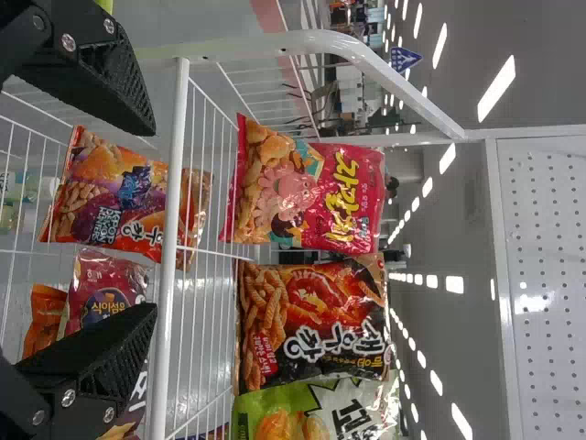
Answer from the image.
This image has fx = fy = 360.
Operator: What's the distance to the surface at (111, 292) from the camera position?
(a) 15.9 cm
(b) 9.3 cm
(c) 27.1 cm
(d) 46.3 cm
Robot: d
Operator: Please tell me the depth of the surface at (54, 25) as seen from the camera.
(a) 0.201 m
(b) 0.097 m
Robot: b
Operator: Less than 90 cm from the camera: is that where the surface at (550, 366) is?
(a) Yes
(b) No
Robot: a
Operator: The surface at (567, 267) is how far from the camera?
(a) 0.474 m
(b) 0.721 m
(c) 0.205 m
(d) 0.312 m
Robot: a
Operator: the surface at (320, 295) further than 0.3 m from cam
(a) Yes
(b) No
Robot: a
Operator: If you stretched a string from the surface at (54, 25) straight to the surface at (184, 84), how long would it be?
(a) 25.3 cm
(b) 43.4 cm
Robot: a
